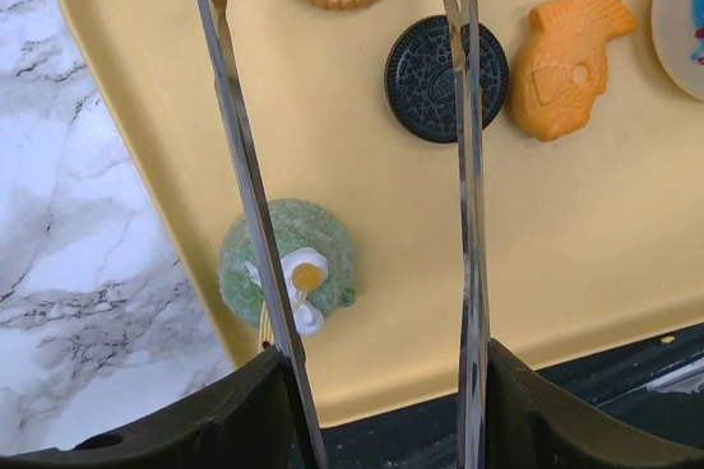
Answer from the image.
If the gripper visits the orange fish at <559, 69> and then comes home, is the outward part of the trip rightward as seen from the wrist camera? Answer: Yes
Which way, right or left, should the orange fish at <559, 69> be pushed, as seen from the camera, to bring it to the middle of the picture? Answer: Left
